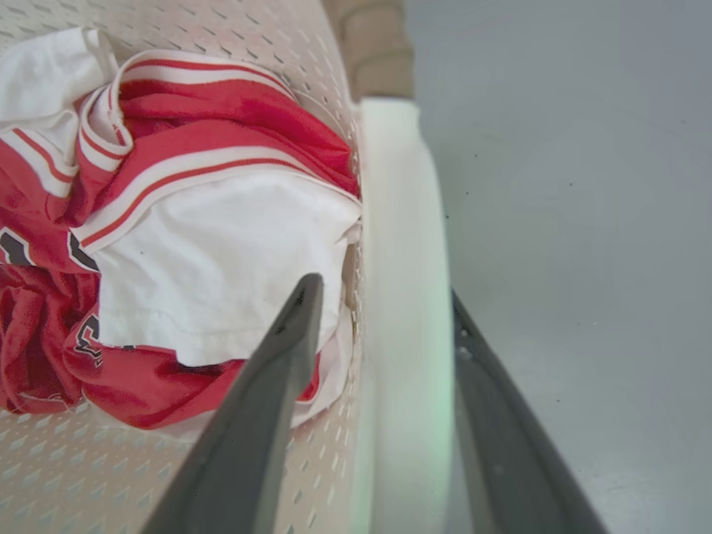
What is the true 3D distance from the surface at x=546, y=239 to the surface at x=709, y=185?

It comes to 9.5 centimetres.

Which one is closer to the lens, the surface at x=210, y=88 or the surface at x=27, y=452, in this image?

It looks like the surface at x=210, y=88 is nearer.

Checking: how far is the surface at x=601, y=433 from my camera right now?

Close to 23.9 centimetres.

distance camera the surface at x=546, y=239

Depth: 21.5 centimetres.

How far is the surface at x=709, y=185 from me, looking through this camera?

I'd say 19.7 centimetres.

